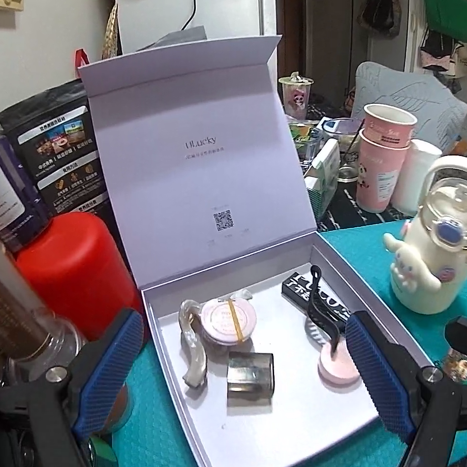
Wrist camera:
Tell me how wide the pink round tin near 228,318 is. 5cm
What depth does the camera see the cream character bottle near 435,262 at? 26cm
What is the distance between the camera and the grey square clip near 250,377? 25cm
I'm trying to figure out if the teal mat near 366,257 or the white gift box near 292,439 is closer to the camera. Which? the white gift box
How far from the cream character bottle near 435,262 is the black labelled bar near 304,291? 15cm
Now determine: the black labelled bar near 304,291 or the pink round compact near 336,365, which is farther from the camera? the black labelled bar
